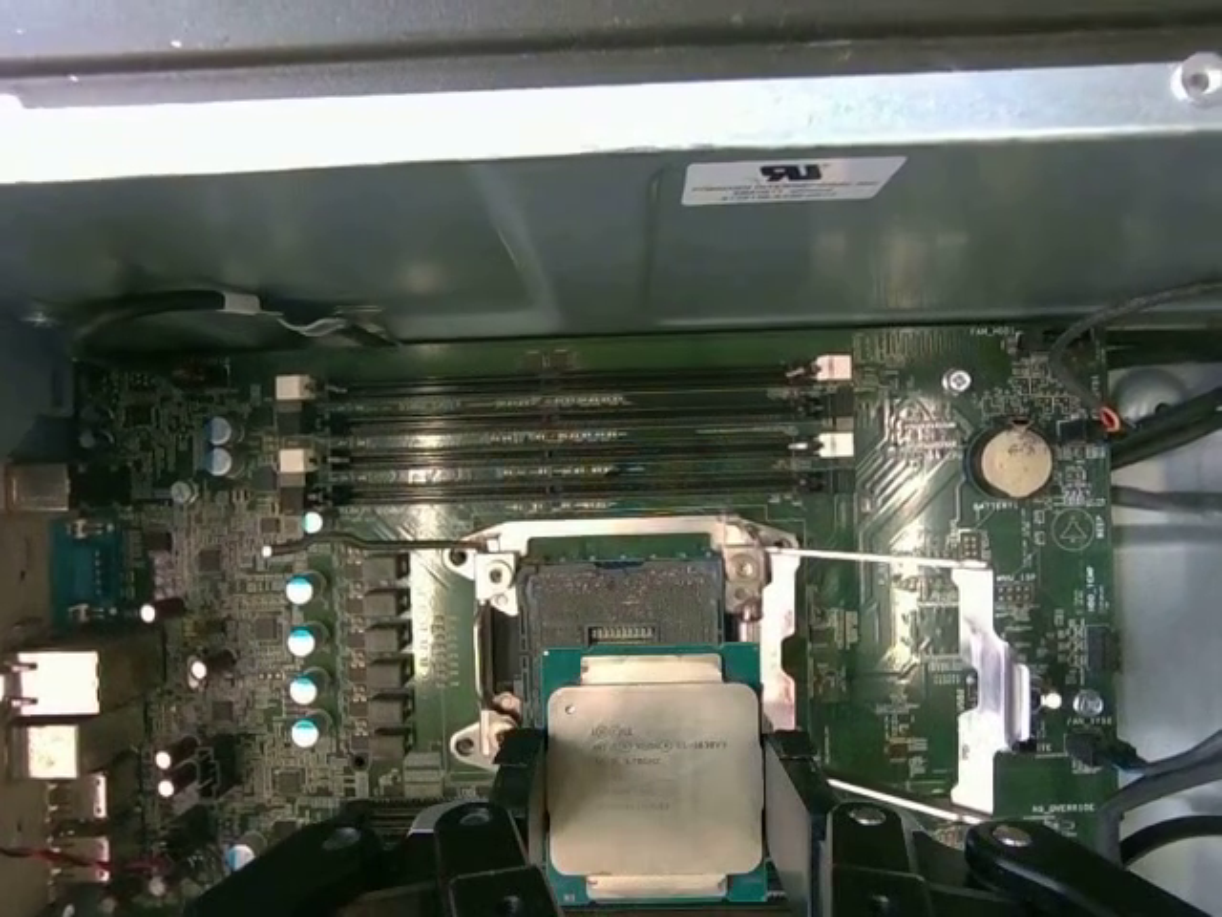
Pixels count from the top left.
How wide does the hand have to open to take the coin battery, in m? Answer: 0.023
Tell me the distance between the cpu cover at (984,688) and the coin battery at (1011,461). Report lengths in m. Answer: 0.071
